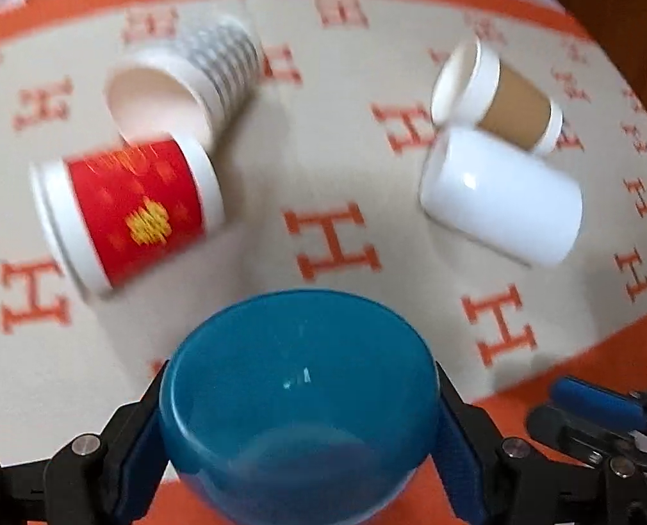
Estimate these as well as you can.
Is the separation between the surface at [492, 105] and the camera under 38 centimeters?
Yes.
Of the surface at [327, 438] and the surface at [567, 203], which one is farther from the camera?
The surface at [567, 203].
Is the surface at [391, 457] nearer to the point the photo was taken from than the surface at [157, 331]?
Yes.
